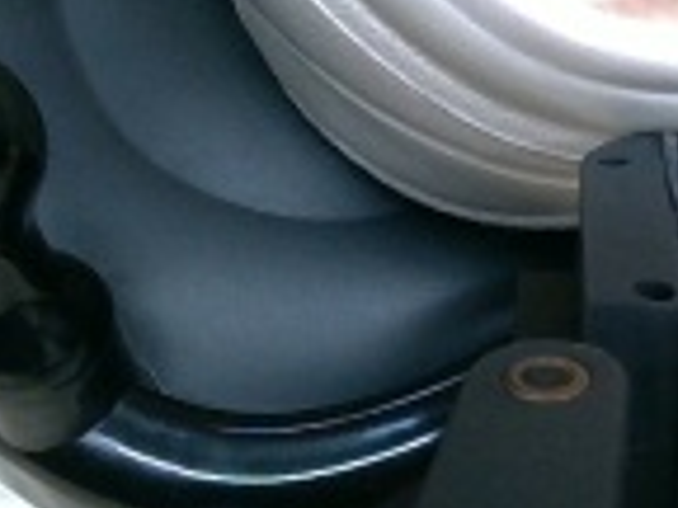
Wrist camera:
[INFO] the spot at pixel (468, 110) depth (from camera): 4.4 inches
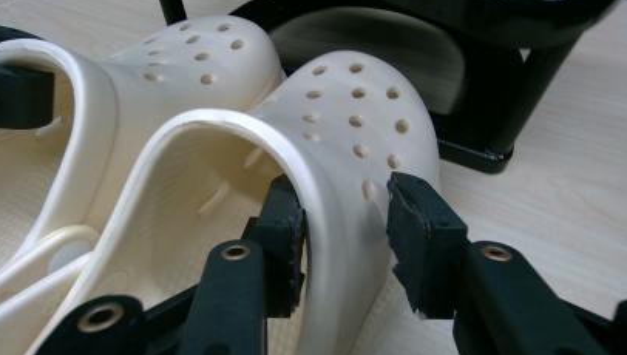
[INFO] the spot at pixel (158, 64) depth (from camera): 6.5 inches
